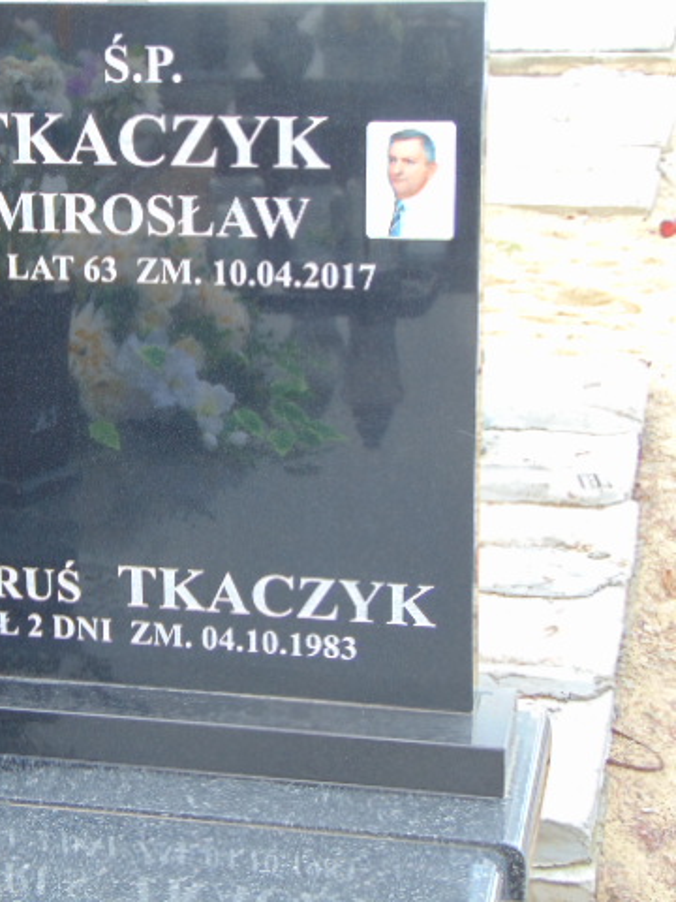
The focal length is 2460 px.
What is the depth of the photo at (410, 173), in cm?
246.7
